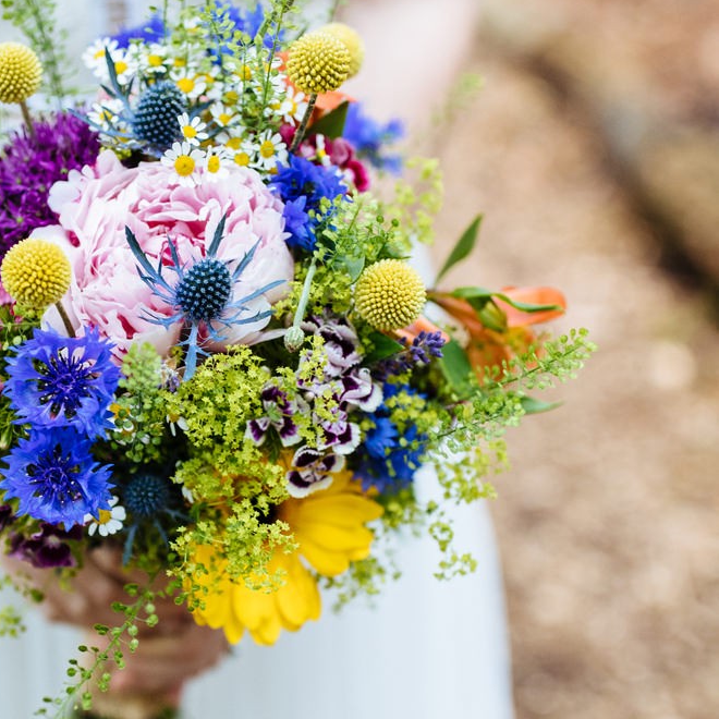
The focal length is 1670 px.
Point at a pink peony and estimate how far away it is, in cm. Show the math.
Position in the image: (155, 226)
Edges: (40, 235), (284, 239)
Size in the image = √((284 − 40)² + (239 − 235)²) = 244 px
Actual size ≈ 9.2 cm
Depth = focal length × actual size ÷ size in the image = 1670 × 9.2 ÷ 244 = 63.0 cm
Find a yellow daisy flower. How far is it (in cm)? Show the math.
Position in the image: (314, 549)
Edges: (216, 630), (369, 494)
Size in the image = √((369 − 216)² + (630 − 494)²) = 205 px
Actual size ≈ 8.1 cm
Depth = focal length × actual size ÷ size in the image = 1670 × 8.1 ÷ 205 = 66.0 cm
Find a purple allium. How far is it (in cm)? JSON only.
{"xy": [24, 189], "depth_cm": 65.8}
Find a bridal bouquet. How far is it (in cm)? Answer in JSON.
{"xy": [158, 324], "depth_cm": 61.9}
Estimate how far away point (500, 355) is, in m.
0.713
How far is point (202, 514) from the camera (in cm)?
64.9
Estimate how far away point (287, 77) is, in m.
0.650
